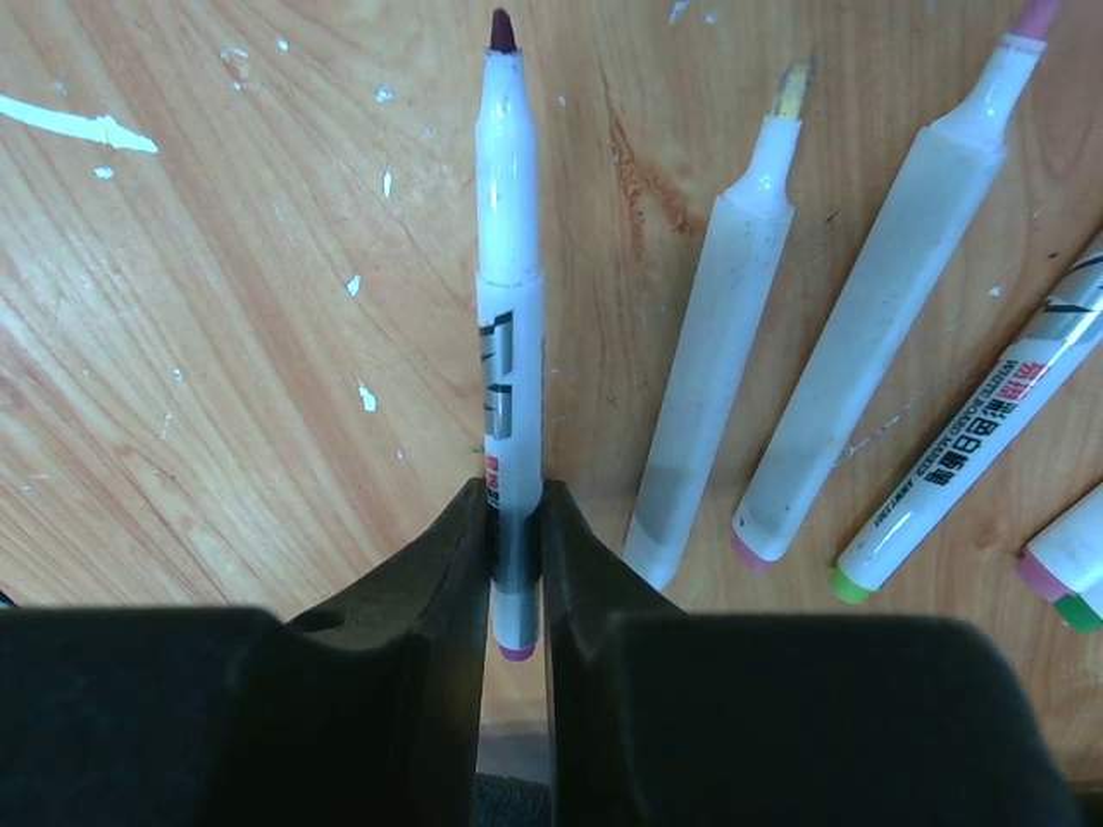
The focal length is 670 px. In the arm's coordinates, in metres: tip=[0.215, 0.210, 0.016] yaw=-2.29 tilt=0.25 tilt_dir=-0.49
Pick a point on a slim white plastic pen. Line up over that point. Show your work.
Slim white plastic pen: pixel (507, 176)
Going straight down, the gripper lands at: (517, 497)
Gap right in the picture ≈ 0.002 m
Gap up in the picture ≈ 0.078 m
Picture right, in the arm's axes = (cos(yaw), sin(yaw)) = (cos(-2.29), sin(-2.29)) = (-0.659, -0.752)
Picture up, in the arm's axes = (-sin(yaw), cos(yaw)) = (0.752, -0.659)
Move = gap right × picture right + gap up × picture up = 0.002 × (-0.659, -0.752) + 0.078 × (0.752, -0.659) = (0.057, -0.053) m
Goal = tip + move = (0.215, 0.210) + (0.057, -0.053) = (0.272, 0.157) m
Distance to move = √(0.057² + (-0.053)²) = 0.078 m
Already lined up (within 0.02 m)? 0.078 ≥ 0.02, so no
